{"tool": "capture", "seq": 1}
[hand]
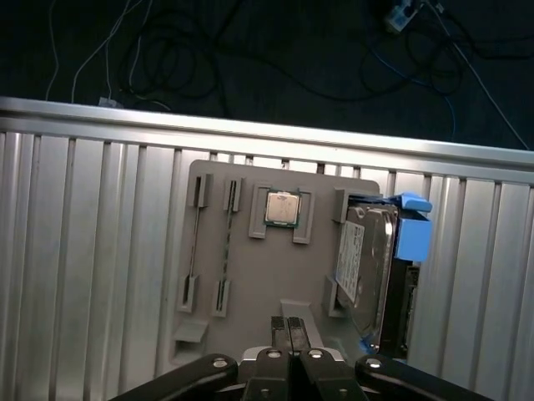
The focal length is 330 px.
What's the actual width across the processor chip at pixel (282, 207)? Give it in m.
Approximately 0.034 m
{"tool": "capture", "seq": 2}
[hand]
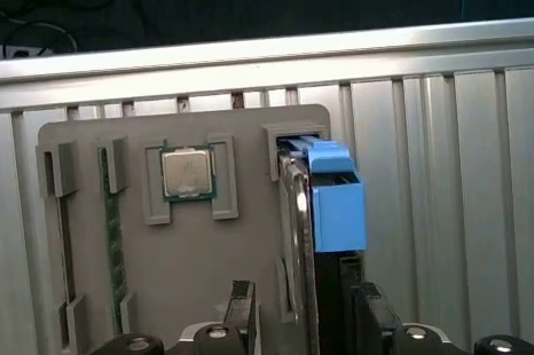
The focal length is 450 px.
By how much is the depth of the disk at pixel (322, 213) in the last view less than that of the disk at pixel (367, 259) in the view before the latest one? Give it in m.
0.069 m
